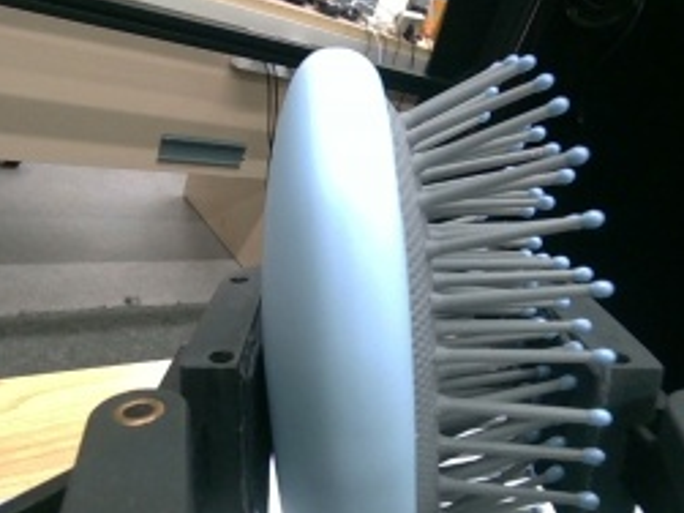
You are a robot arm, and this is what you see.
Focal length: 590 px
Operator: What's the front-to-back distance from the hairbrush at x=355, y=361 to the surface at x=69, y=156, relative to the camera in m?
Robot: About 1.16 m.
Operator: Between the hairbrush at x=355, y=361 and the surface at x=164, y=222, how far is it in m?
Robot: About 1.86 m.
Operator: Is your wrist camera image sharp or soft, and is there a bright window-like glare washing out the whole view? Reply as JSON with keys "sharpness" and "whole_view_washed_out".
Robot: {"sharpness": "slightly soft", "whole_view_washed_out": false}
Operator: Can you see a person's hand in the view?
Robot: No, no hand is visible.
Operator: I'm checking: the surface at x=609, y=249 further than 2 m from the camera?
Robot: No.
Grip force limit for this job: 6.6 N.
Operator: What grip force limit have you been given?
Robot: 6.6 N
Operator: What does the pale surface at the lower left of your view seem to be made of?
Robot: It seems to be made of light-coloured wood.
Operator: From where this photo was taken, how far away is the surface at x=382, y=407 in m?
Robot: About 0.07 m.
